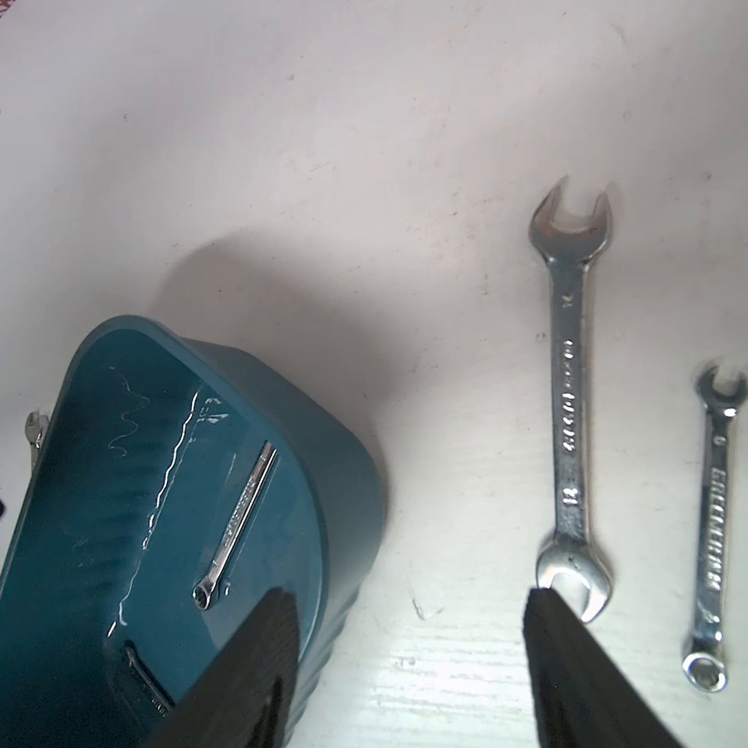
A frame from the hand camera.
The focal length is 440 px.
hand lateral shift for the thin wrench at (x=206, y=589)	Left: 0.11 m.
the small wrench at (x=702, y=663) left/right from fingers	Right: 0.10 m.
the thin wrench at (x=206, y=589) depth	0.24 m.
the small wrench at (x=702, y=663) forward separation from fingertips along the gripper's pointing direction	0.03 m.
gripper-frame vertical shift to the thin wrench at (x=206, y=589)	Down: 0.12 m.
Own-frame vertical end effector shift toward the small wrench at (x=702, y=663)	Down.
